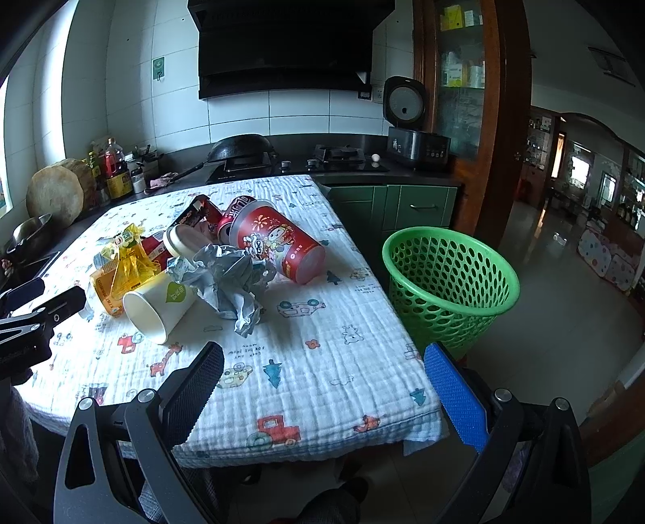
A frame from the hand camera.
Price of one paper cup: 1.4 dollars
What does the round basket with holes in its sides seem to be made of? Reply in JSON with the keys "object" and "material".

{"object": "basket", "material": "plastic"}

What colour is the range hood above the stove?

The range hood is black.

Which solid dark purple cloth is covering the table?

The cloth on the table is not dark purple; it is white with small colourful printed pictures.

Which of these two is further from the camera: the green basket @ <448, 282>, the crumpled paper @ <229, 282>?

the green basket

How far off is the spot at <408, 339> from whoever took this picture, in centimeters?

25 cm

The crumpled paper @ <229, 282> is how far from the green basket @ <448, 282>, in centimeters?

49 cm

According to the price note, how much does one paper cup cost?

One paper cup costs 1.4 dollars.

What distance is the spot at <118, 310> from the camera at, in centimeters?

26 cm

